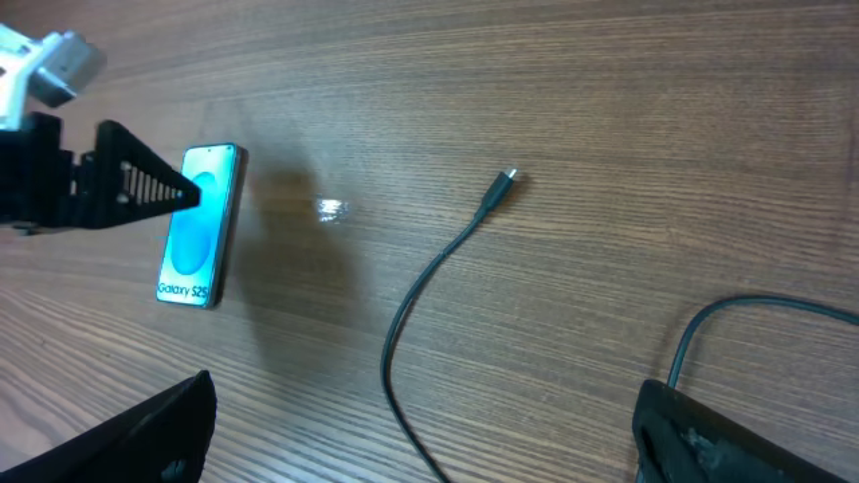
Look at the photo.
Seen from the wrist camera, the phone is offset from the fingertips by 195 millimetres left.
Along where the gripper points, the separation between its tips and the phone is 273 millimetres.
